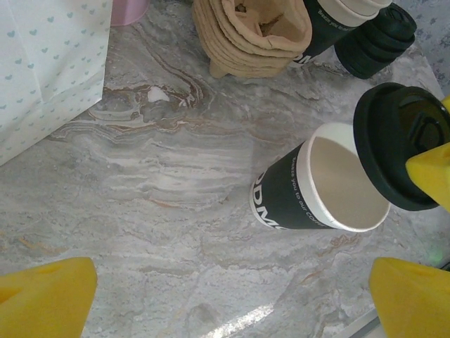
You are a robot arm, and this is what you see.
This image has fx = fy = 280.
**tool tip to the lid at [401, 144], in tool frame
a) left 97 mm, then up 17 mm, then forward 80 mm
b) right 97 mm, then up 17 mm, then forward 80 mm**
b)

